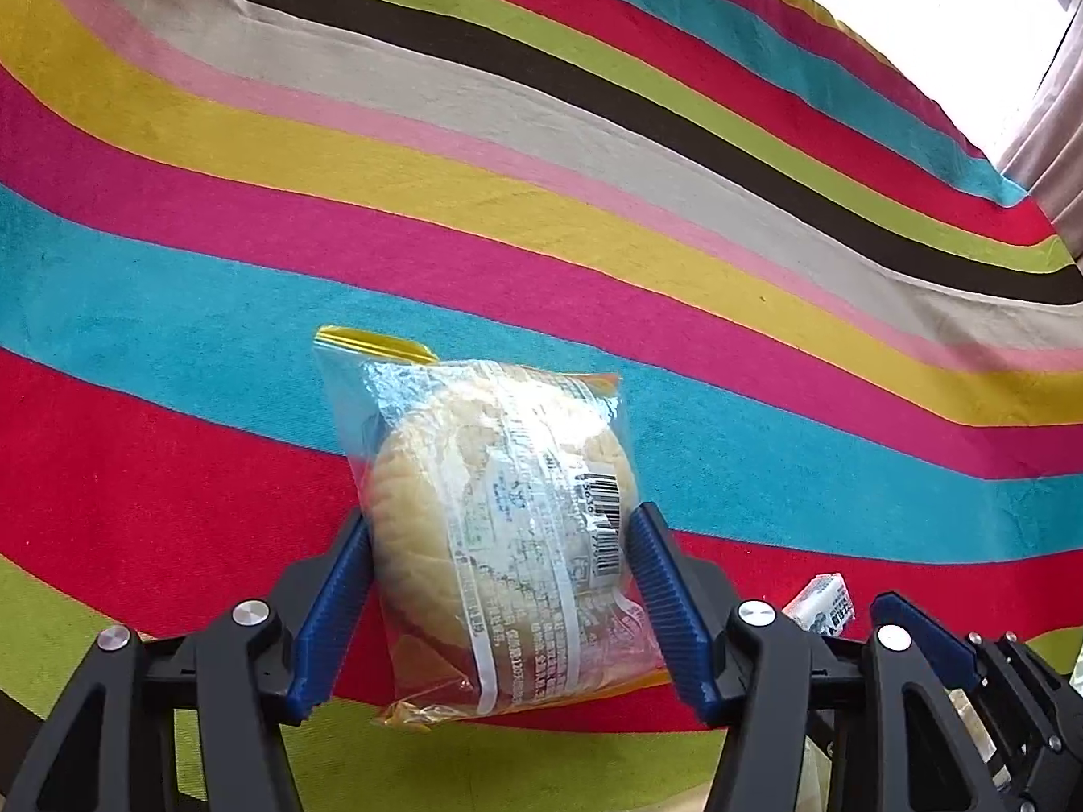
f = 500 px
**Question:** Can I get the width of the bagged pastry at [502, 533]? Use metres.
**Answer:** ~0.061 m.

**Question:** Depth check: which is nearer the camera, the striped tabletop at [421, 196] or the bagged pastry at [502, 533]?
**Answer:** The bagged pastry.

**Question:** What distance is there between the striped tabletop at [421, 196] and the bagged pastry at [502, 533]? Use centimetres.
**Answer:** ~15.8 cm.

